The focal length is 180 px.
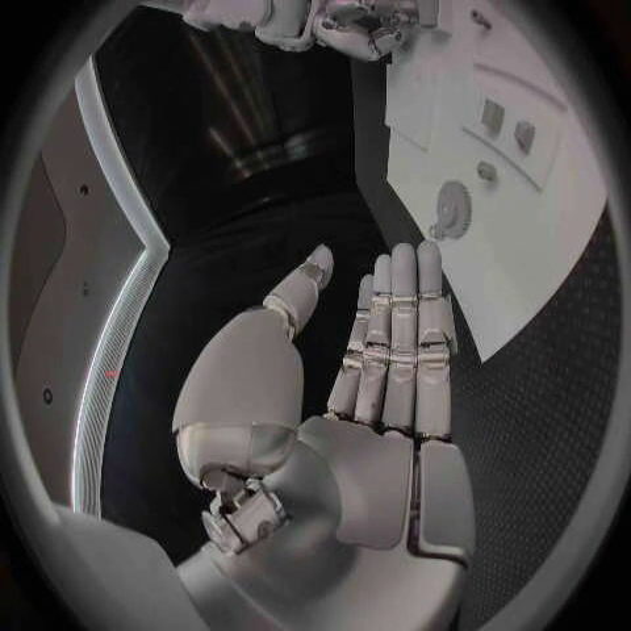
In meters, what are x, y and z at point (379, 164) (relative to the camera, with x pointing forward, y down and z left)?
(0.347, -0.280, -0.140)

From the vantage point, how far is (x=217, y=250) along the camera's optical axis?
1.007 m

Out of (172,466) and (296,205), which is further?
(296,205)

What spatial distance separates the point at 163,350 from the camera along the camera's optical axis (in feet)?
2.585

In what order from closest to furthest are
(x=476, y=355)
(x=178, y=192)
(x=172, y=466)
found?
(x=476, y=355) → (x=172, y=466) → (x=178, y=192)

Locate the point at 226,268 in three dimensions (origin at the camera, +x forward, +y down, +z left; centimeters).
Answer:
(94.8, -22.2, 52.4)

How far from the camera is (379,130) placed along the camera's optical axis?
29.6 cm

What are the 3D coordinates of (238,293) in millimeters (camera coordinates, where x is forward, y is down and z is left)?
(881, -97, 411)

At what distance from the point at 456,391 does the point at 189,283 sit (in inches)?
48.99

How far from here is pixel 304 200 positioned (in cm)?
108.4

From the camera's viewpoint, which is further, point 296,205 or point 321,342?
point 296,205

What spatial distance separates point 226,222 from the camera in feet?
3.523

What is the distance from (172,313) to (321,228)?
3.187 ft

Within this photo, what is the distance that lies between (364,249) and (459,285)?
792mm

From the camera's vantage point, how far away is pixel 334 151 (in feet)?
2.710

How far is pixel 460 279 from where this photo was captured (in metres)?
0.172

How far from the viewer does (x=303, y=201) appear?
1.094 m

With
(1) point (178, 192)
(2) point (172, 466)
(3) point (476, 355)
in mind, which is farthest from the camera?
(1) point (178, 192)

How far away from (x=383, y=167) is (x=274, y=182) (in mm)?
809

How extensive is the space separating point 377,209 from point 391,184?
10.6 cm

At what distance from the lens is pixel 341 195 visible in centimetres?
109.9

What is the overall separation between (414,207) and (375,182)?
0.647 ft

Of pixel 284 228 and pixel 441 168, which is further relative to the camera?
pixel 284 228
